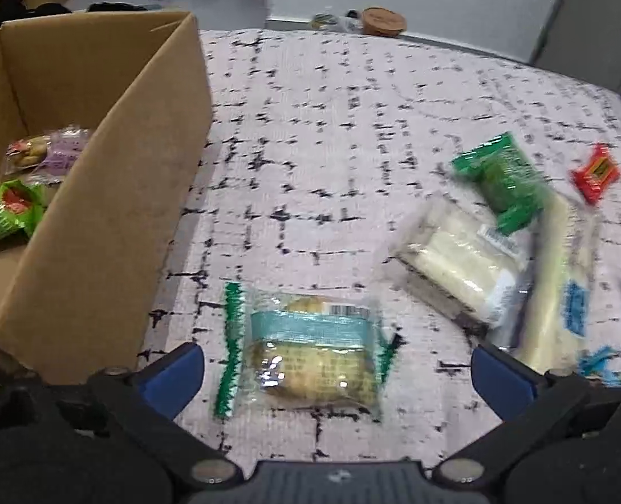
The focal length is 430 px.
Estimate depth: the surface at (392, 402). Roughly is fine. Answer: Around 19 cm.
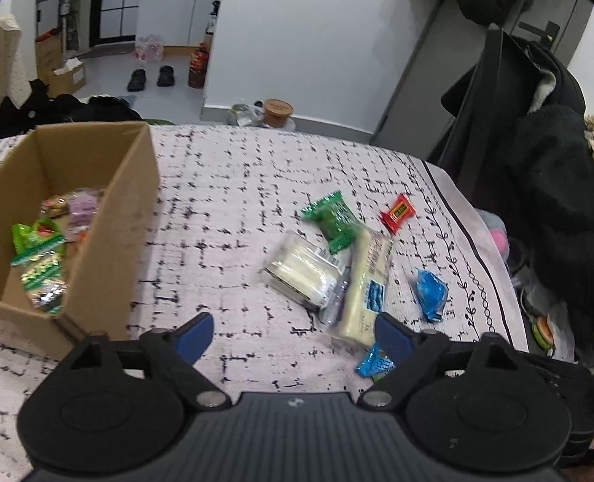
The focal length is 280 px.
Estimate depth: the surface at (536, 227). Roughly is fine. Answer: Around 31 cm.
